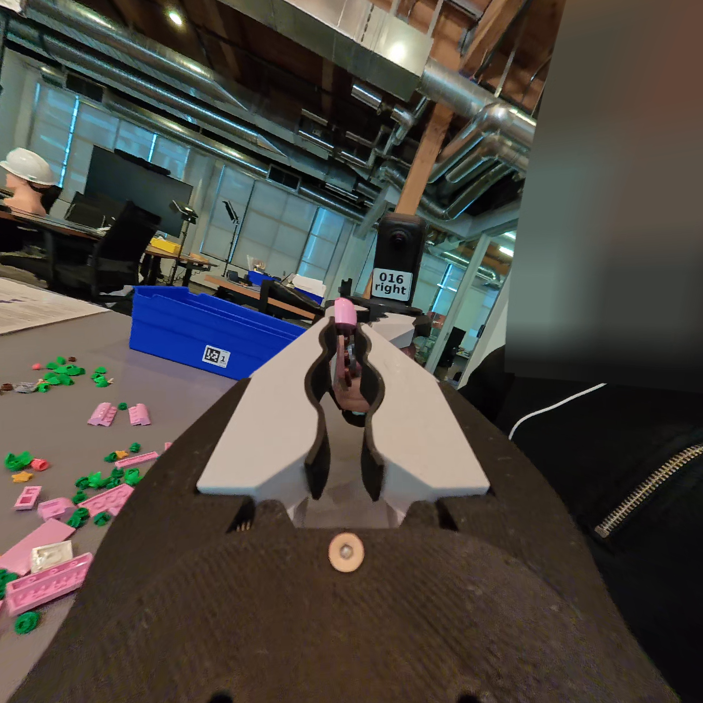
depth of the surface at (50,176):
2037 mm.
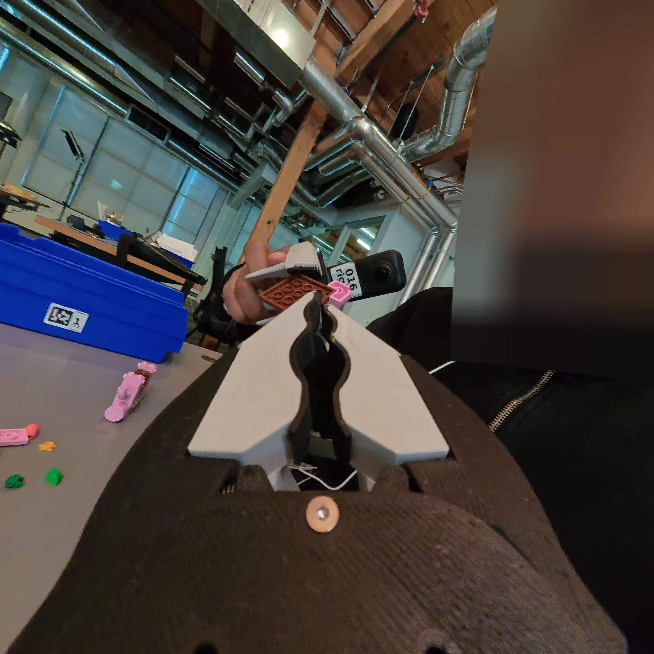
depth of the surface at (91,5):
3099 mm.
